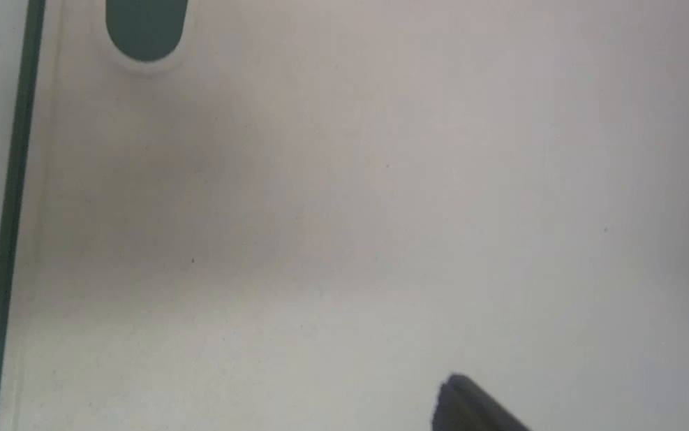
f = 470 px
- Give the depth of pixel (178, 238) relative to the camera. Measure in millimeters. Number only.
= 150
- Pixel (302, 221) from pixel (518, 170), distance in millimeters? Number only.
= 100
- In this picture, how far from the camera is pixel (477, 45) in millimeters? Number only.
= 209
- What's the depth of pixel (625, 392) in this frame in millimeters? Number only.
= 253
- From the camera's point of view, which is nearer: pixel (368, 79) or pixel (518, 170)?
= pixel (368, 79)
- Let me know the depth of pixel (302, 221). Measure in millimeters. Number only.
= 173
